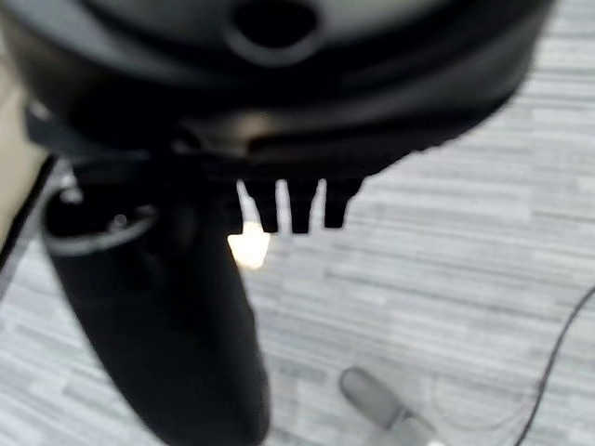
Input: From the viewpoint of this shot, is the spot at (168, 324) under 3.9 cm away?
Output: no
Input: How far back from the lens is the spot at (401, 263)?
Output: approx. 68.2 cm
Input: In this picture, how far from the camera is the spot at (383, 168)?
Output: approx. 7.3 cm
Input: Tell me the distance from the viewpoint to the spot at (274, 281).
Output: approx. 72.8 cm
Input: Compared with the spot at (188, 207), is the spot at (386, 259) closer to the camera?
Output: no
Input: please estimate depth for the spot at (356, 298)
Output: approx. 67.8 cm
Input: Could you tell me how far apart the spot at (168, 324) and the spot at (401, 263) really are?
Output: approx. 68.4 cm
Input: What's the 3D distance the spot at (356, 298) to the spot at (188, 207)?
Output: approx. 66.0 cm
